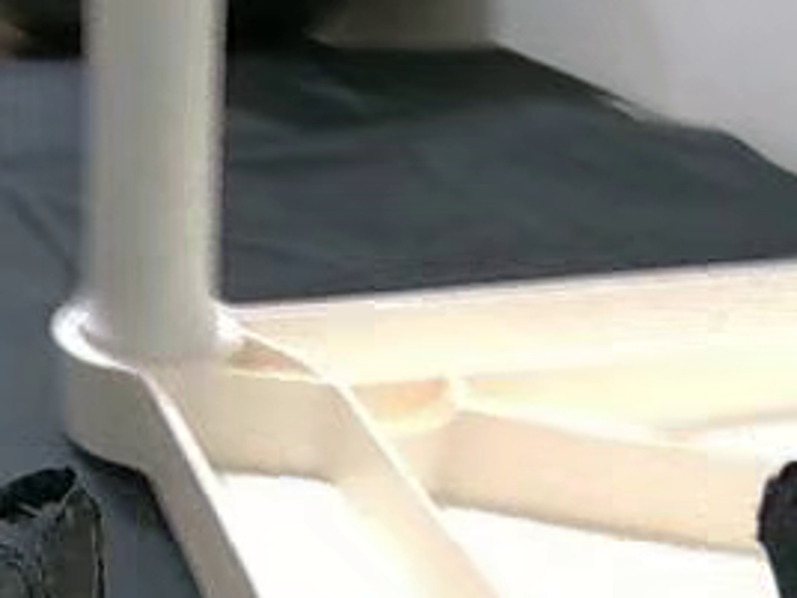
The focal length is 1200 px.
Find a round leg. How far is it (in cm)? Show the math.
Position in the image: (156, 16)
Edges: (87, 19), (221, 21)
Apparent span = √((221 − 87)² + (21 − 19)²) = 134 px
Physical span ≈ 3.7 cm
Distance = focal length × physical span ÷ apparent span = 1200 × 3.7 ÷ 134 = 33.1 cm
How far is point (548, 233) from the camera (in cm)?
57.8
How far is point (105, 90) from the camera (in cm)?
33.7
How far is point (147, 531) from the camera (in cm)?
34.1
